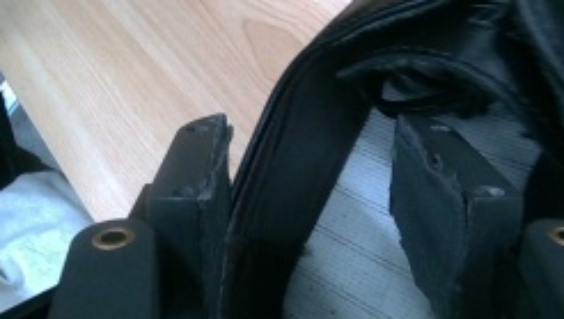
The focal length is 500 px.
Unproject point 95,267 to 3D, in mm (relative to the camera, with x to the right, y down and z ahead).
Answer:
(-23, 13, 63)

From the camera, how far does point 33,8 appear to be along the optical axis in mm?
307

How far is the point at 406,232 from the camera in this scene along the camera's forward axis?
10.0cm

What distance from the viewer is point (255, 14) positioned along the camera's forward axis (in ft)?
0.783

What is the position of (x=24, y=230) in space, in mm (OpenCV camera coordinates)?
(-152, 42, 293)

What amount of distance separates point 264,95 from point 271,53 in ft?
0.066

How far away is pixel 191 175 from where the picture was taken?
78 mm

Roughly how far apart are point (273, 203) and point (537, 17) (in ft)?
0.311

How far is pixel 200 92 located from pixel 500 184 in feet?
0.610

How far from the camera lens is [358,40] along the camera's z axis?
0.317 feet

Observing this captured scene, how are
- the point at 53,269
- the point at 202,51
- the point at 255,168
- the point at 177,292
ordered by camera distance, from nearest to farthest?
the point at 177,292 < the point at 255,168 < the point at 202,51 < the point at 53,269

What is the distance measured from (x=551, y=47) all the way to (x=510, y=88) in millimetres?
11

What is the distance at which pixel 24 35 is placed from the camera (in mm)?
306

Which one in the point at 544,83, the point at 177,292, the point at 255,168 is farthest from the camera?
the point at 255,168

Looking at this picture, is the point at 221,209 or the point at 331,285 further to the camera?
the point at 331,285

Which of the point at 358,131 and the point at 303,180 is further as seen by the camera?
the point at 358,131

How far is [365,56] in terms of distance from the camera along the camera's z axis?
0.100m

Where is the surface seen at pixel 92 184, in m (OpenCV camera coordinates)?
(-0.099, 0.013, 0.261)

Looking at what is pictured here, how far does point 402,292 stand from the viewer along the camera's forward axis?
19.0 cm

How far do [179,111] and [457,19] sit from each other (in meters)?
0.164

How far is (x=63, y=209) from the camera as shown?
0.293 m

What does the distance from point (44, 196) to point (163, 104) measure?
0.116 metres

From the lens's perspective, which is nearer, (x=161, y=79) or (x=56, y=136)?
(x=161, y=79)
